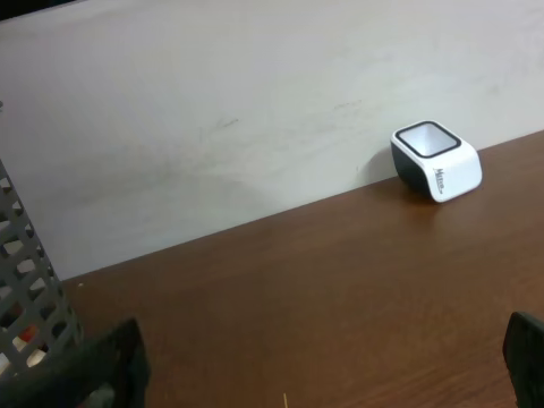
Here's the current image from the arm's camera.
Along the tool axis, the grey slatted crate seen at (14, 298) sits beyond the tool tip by 16.7 cm.
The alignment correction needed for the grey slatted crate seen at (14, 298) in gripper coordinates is 26.0 cm left and 13.2 cm down.
